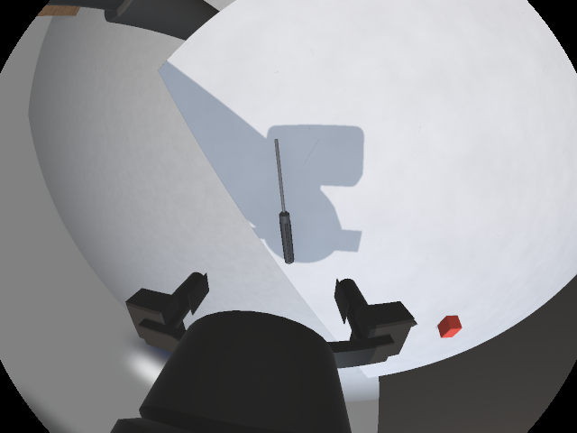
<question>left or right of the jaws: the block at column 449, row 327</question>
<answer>right</answer>
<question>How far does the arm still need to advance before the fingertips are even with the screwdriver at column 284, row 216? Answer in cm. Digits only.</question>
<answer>7.7</answer>
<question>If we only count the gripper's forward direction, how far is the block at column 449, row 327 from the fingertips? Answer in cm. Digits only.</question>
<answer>6.7</answer>
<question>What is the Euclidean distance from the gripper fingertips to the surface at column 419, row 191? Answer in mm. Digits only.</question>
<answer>153</answer>
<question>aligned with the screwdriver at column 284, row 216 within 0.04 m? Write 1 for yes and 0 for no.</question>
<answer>1</answer>
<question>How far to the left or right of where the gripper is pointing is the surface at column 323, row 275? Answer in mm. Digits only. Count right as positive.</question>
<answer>51</answer>
